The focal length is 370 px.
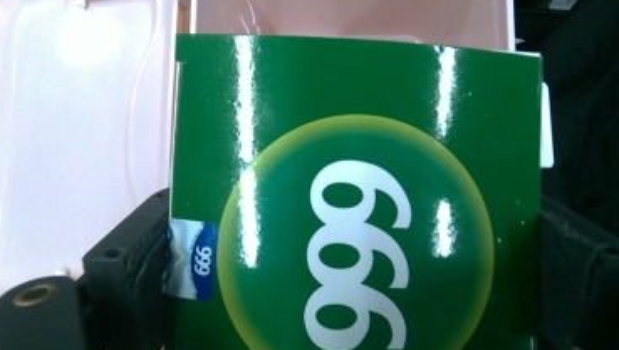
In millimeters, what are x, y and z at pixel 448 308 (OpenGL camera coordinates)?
(28, -27, -72)

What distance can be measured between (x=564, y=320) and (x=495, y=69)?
0.05 m

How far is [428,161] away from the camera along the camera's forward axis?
0.07 metres

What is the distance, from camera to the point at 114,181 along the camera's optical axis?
30.4 cm

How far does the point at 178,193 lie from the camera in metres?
0.07

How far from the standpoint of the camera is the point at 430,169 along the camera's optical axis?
0.241ft

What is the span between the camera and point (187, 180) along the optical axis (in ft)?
0.24

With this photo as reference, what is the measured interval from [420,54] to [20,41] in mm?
406

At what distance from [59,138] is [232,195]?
313mm

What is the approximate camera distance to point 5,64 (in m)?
0.33

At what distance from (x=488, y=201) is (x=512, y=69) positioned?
0.090 feet

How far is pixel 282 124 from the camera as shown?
2.89 inches

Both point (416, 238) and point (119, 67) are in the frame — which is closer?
point (416, 238)

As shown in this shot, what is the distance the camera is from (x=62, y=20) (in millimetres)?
351

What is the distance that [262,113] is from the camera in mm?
74

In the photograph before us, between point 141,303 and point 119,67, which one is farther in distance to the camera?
point 119,67

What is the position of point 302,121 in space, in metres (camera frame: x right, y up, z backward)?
(-0.001, 0.011, -0.074)

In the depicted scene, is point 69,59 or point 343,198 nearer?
point 343,198

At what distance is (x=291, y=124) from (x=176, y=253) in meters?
0.04

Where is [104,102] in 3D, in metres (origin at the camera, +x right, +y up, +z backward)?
(-0.186, 0.066, -0.328)

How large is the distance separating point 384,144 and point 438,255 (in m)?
0.02
